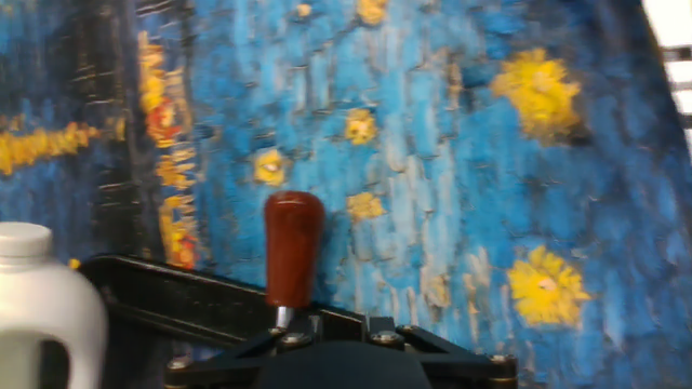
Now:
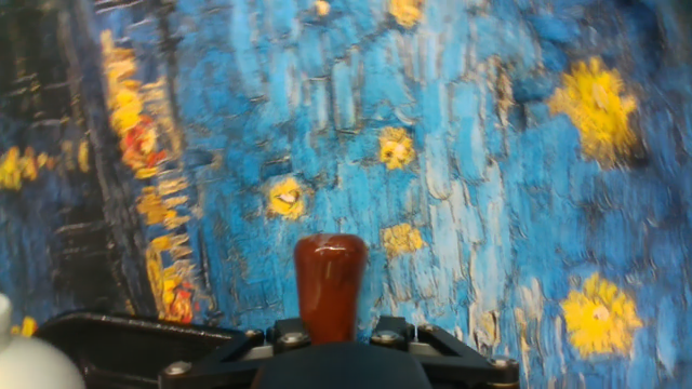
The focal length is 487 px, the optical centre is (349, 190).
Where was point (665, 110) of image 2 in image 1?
[609, 95]
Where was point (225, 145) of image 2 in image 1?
[224, 122]
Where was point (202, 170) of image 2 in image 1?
[206, 142]
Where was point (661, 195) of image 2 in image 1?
[602, 173]
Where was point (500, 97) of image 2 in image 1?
[451, 83]
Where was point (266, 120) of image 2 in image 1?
[257, 102]
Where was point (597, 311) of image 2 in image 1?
[543, 282]
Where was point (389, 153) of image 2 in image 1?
[354, 131]
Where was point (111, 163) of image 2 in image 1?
[140, 135]
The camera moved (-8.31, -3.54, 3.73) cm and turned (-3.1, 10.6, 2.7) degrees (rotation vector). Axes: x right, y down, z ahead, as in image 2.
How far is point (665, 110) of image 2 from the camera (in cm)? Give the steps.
Same point in image 1: (609, 95)
Lens distortion: small
Corrected for the turn = (609, 95) rotated by (3.1, -10.6, -2.7) degrees = (500, 66)
Parallax in x = 500 - 665 = -165 px
Pixels from centre = 500 - 349 = 151 px
Depth = (focal length * move right - pixels from centre * move ahead) / parallax = (487 * (-8.31) - 151 * 3.73) / (-165) = (-4046.97 - 563.23) / (-165) = -4610.2 / (-165) = 27.9 cm
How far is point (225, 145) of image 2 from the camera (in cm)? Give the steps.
Same point in image 1: (224, 122)
Lens distortion: small
Corrected for the turn = (224, 122) rotated by (3.1, -10.6, -2.7) degrees = (116, 98)
Parallax in x = 116 - 225 = -109 px
Pixels from centre = 116 - 349 = -233 px
Depth = (focal length * move right - pixels from centre * move ahead) / parallax = (487 * (-8.31) - (-233) * 3.73) / (-109) = (-4046.97 - (-869.09)) / (-109) = -3177.88 / (-109) = 29.2 cm
